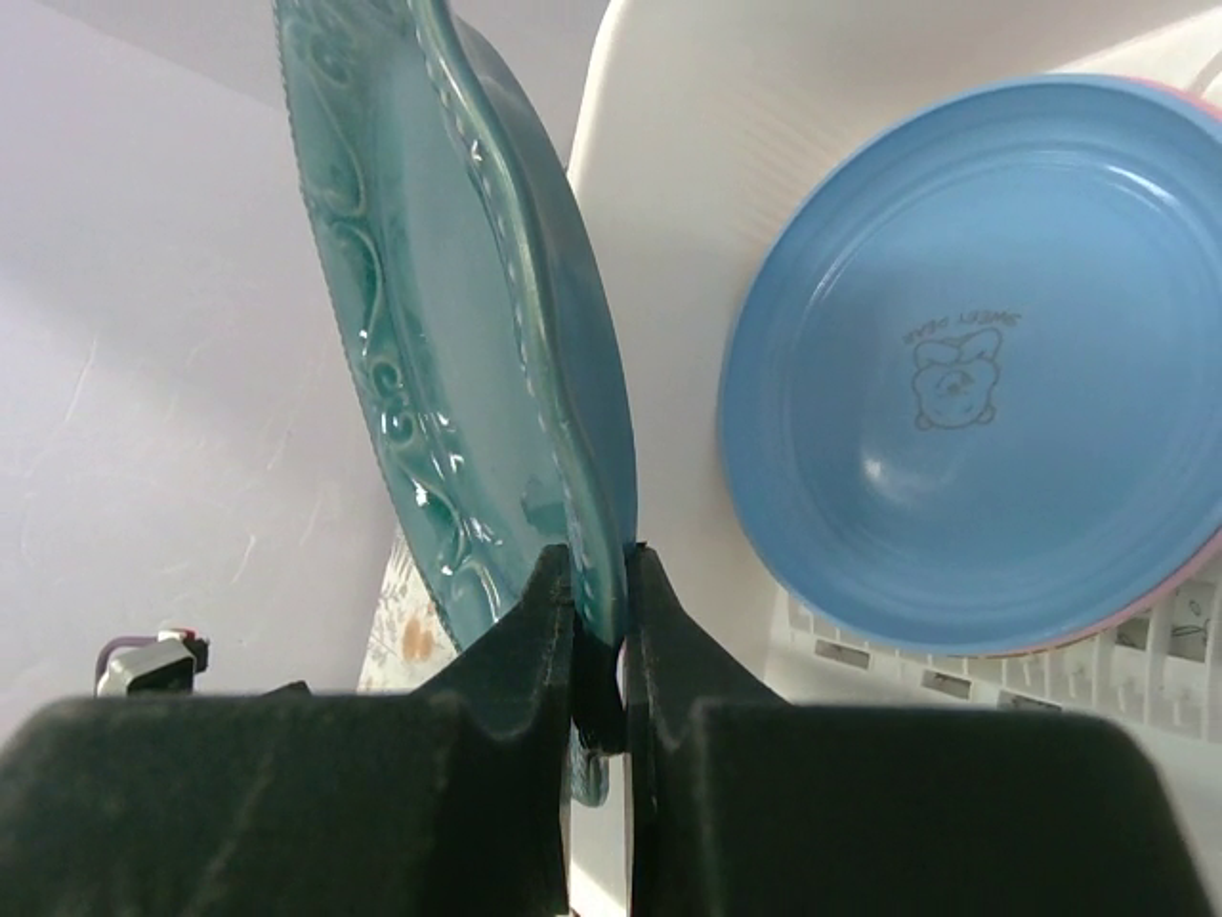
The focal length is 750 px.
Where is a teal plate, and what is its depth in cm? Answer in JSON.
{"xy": [461, 268], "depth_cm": 19.2}
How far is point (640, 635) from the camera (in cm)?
9.6
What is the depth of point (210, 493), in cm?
79.1
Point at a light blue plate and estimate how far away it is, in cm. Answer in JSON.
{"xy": [974, 377], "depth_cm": 26.9}
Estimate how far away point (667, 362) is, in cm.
32.6
